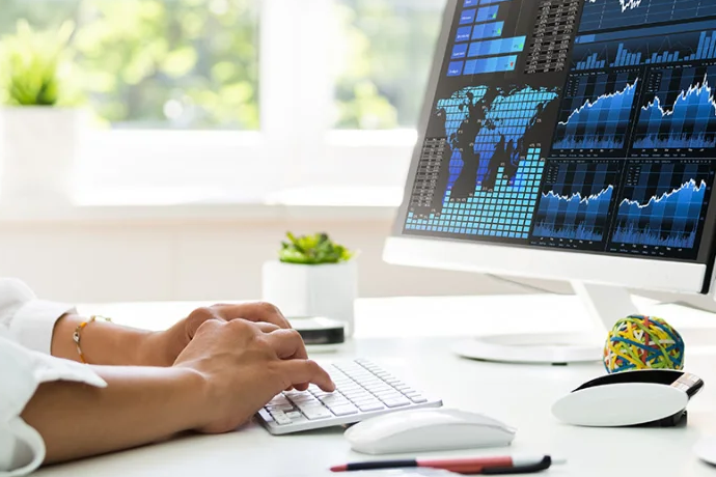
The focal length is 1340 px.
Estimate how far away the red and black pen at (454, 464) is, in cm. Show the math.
Opposite edges: (333, 465), (551, 464)
Physical size across the line of sight ~ 15.0 cm
Apparent size = sqrt((551 - 333)**2 + (465 - 464)**2) = 218 px
Distance = focal length * physical size / apparent size = 1340 * 15.0 / 218 = 92.2 cm
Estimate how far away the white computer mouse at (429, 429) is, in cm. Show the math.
Opposite edges: (347, 440), (512, 427)
Physical size across the line of sight ~ 12.1 cm
Apparent size = sqrt((512 - 347)**2 + (440 - 427)**2) = 166 px
Distance = focal length * physical size / apparent size = 1340 * 12.1 / 166 = 97.7 cm
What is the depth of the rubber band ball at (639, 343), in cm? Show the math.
Opposite edges: (604, 344), (684, 344)
Physical size across the line of sight ~ 7.7 cm
Apparent size = 684 - 604 = 80 px
Distance = focal length * physical size / apparent size = 1340 * 7.7 / 80 = 129.0 cm
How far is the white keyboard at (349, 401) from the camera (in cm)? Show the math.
Opposite edges: (266, 429), (439, 400)
Physical size across the line of sight ~ 14.9 cm
Apparent size = sqrt((439 - 266)**2 + (429 - 400)**2) = 175 px
Distance = focal length * physical size / apparent size = 1340 * 14.9 / 175 = 114.1 cm
